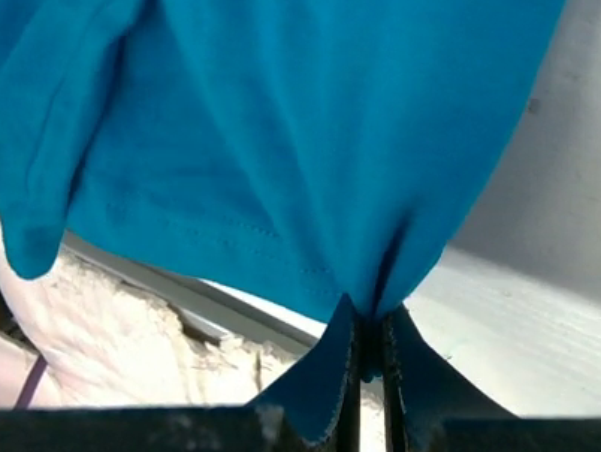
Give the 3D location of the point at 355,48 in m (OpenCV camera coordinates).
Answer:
(0.013, -0.040, 0.133)

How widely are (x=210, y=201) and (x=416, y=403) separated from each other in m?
0.106

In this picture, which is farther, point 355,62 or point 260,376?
point 260,376

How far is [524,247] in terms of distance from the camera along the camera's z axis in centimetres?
15.0

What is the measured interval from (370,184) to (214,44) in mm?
55

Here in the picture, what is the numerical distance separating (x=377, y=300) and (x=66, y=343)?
9.69 inches

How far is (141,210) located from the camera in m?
0.184

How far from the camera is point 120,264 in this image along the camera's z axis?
0.879 feet

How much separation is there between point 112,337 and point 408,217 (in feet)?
0.662

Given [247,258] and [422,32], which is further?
[247,258]

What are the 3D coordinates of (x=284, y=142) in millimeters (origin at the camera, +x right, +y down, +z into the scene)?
(-4, -21, 154)

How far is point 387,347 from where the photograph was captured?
10.9 cm

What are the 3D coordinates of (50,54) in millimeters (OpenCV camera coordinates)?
(-70, -48, 176)

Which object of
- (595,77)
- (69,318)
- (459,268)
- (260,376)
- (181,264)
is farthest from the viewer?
(69,318)

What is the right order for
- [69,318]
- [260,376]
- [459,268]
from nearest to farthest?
[459,268] < [260,376] < [69,318]

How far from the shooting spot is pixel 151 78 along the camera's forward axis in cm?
17.3

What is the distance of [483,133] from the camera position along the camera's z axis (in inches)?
4.95

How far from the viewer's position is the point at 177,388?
288mm

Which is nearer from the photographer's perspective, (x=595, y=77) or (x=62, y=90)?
(x=595, y=77)

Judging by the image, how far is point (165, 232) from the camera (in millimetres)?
185

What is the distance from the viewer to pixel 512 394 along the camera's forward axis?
0.596 feet

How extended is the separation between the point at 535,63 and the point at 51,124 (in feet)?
0.446

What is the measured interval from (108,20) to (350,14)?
7.1 centimetres
